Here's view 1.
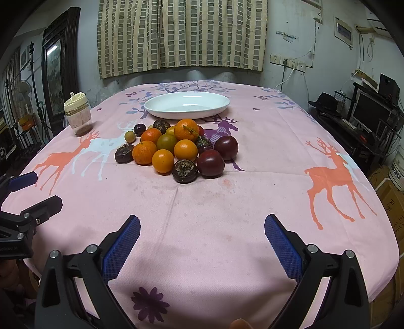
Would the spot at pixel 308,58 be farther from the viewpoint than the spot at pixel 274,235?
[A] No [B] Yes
[B] Yes
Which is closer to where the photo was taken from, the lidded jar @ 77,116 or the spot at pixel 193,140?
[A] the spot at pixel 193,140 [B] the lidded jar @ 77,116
[A] the spot at pixel 193,140
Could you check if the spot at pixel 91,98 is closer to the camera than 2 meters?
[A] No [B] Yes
[B] Yes
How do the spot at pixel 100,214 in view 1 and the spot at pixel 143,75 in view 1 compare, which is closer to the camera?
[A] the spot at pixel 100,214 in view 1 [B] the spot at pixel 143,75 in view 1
[A] the spot at pixel 100,214 in view 1
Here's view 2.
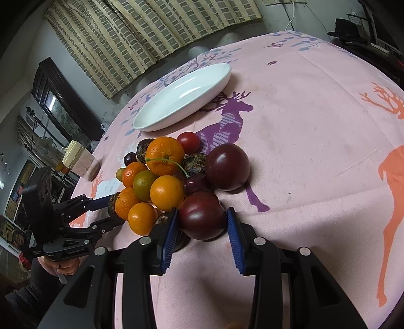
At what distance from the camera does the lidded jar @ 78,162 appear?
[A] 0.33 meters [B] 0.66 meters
[A] 0.33 meters
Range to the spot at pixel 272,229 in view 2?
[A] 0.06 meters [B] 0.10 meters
[B] 0.10 meters
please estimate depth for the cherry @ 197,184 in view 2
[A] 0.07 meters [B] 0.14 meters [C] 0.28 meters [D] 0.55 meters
[B] 0.14 meters
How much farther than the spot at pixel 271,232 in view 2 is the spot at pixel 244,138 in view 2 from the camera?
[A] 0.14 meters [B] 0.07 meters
[B] 0.07 meters
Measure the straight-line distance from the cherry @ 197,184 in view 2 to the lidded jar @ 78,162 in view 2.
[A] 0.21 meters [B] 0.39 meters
[B] 0.39 meters
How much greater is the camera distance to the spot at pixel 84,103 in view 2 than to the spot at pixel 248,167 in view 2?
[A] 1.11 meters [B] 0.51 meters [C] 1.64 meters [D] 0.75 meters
[A] 1.11 meters
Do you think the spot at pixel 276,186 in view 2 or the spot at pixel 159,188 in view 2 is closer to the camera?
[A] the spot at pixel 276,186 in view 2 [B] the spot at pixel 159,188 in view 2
[A] the spot at pixel 276,186 in view 2
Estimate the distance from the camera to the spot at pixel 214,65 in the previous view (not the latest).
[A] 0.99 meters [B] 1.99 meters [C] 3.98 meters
[A] 0.99 meters
